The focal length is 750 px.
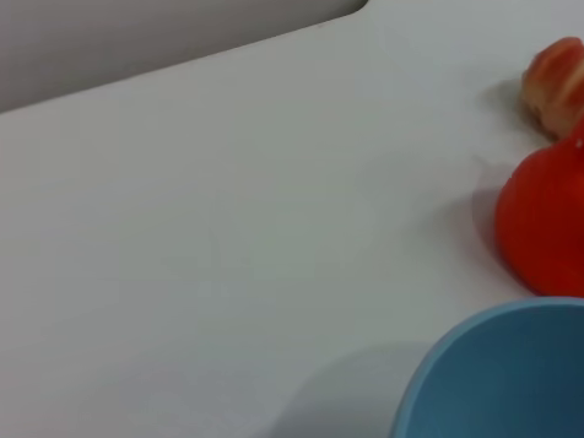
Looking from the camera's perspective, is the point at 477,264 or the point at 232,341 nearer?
the point at 232,341

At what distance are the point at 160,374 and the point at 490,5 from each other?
35.3 cm

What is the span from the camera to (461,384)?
222 millimetres

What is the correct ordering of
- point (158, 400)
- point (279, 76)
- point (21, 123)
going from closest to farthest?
point (158, 400)
point (21, 123)
point (279, 76)

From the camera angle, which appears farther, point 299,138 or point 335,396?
point 299,138

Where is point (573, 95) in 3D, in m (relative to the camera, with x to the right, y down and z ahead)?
(0.142, -0.063, 0.389)

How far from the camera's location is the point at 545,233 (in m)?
0.317

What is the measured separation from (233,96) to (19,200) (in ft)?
0.399

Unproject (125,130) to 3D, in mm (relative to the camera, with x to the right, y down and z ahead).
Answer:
(-74, -39, 331)

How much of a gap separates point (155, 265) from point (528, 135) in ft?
0.742

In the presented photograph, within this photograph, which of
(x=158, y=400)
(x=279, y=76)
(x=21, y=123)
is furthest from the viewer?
(x=279, y=76)

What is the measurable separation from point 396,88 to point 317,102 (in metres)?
0.052

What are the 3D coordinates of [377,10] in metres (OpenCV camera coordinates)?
(0.051, -0.125, 0.455)

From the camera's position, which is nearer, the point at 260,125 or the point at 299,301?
the point at 299,301

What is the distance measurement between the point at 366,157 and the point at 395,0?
15.2cm

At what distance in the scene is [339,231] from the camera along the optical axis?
32.4cm

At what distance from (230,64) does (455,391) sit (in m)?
0.222

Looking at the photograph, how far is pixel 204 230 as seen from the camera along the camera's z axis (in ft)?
0.998

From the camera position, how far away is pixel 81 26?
34.7cm

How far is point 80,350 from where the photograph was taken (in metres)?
0.253

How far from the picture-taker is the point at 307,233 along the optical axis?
1.043 feet

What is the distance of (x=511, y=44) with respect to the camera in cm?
46.9

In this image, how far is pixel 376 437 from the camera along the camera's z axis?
262mm
